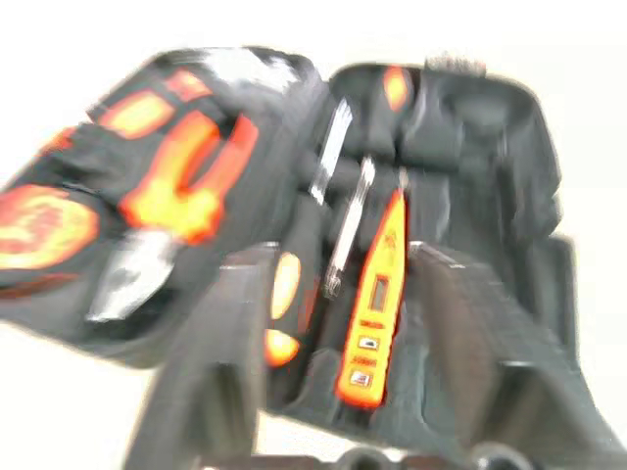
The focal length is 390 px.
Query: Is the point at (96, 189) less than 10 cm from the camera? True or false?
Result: false
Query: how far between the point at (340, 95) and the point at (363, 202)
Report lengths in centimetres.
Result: 9.8
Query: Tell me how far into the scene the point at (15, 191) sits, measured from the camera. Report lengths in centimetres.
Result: 19.2
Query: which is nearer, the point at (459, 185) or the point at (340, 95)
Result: point at (459, 185)
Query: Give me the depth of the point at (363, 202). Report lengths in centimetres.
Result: 19.8
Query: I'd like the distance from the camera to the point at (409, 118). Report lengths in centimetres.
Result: 24.1
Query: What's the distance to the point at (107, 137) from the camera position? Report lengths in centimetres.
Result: 21.0
